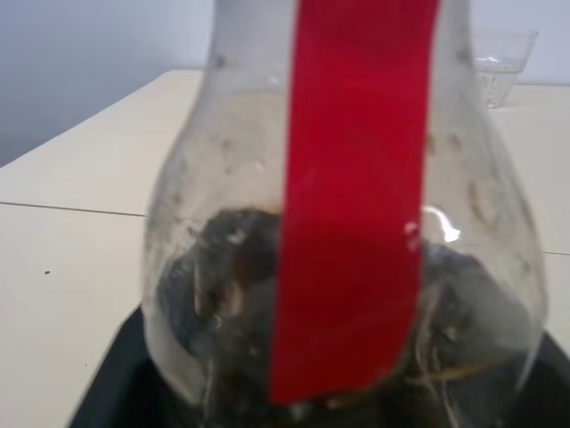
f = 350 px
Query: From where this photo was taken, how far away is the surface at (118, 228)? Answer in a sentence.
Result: I'd say 9.2 inches.
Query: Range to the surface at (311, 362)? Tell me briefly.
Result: About 2.5 inches.
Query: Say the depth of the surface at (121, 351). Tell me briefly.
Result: About 2.5 inches from the camera.
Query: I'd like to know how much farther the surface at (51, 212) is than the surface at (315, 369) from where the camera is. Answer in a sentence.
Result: The surface at (51, 212) is farther by 7.4 inches.
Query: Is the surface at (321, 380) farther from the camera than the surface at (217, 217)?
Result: no
